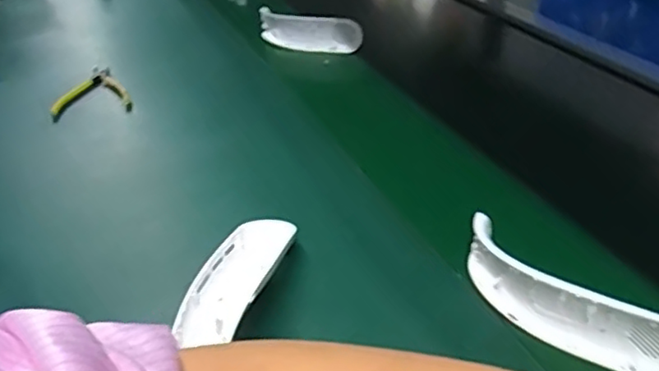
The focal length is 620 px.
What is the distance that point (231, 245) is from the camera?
1.736 ft

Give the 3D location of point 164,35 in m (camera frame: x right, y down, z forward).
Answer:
(-0.295, -0.268, 1.107)

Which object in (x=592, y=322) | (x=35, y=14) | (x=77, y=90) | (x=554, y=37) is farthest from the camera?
(x=554, y=37)

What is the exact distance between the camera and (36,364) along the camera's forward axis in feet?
0.66

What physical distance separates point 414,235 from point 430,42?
107.7cm

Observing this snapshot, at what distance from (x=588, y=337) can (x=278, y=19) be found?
702mm

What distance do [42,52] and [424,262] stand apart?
2.418 ft

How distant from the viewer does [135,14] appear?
45.98 inches

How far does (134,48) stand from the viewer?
1002 millimetres

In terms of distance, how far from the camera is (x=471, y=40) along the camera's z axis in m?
1.96

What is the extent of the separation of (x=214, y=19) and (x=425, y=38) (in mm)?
938

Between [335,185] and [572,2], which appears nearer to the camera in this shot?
[335,185]

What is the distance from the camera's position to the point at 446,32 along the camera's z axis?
2.02m

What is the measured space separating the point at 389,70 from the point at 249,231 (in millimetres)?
1558

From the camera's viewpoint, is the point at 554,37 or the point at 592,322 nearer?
the point at 592,322

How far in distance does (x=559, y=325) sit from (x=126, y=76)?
705 mm

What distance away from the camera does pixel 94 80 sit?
35.04 inches

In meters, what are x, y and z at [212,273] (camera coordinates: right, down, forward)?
(-0.093, 0.070, 0.490)

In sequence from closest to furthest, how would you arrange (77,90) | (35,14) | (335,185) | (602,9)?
(77,90) < (335,185) < (35,14) < (602,9)

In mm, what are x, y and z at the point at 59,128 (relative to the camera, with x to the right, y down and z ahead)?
(-352, -74, 807)

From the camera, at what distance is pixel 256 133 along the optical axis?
0.90m

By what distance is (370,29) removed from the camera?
2.04 meters

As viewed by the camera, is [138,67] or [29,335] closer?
[29,335]
